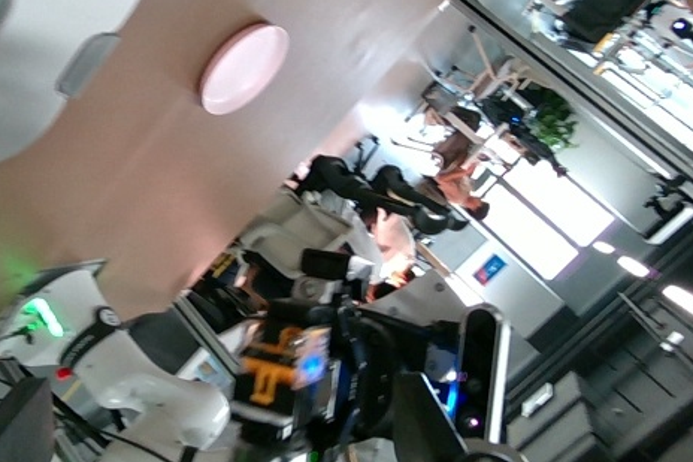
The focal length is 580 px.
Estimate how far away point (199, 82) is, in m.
0.924
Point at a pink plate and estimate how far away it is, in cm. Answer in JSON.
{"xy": [244, 68], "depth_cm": 96.9}
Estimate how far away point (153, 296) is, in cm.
156.2
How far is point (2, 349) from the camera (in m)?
1.031
